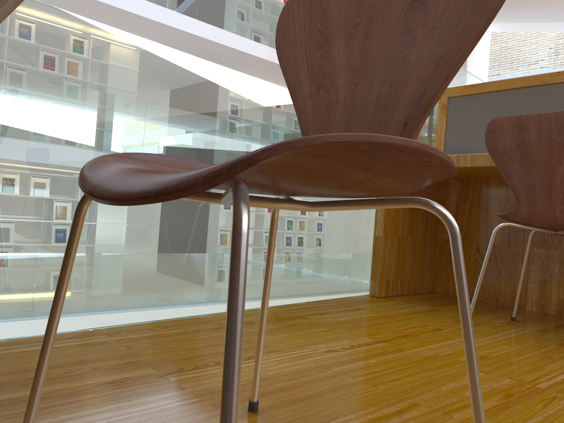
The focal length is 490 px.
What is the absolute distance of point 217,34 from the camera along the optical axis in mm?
7171

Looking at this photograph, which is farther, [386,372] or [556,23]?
[556,23]

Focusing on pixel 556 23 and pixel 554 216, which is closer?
pixel 554 216

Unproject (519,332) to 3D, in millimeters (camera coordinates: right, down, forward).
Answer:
(786, 400, 1615)

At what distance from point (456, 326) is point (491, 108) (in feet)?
3.80

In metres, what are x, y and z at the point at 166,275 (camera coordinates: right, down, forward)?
(-0.33, 0.18, 1.39)

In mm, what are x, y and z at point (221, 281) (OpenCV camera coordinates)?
(-191, 219, 1535)

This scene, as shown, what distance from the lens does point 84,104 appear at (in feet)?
3.91

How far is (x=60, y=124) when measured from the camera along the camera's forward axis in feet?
3.77

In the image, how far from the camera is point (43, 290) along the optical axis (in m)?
1.14

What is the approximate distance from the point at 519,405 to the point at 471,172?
122cm

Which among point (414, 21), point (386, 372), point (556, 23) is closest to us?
point (414, 21)

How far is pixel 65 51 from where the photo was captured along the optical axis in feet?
3.78

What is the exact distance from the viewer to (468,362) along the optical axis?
52 cm

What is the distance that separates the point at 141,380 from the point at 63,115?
0.65m

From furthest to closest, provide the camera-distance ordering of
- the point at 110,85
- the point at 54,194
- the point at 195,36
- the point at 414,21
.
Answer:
the point at 195,36, the point at 110,85, the point at 54,194, the point at 414,21

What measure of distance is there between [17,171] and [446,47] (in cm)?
95

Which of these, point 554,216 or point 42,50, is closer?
point 42,50

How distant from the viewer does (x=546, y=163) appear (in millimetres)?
1428

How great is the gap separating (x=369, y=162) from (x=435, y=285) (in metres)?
2.15

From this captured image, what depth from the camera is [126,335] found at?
1210mm

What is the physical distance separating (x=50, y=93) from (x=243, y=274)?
1.00 meters

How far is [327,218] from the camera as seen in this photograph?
1.91 m
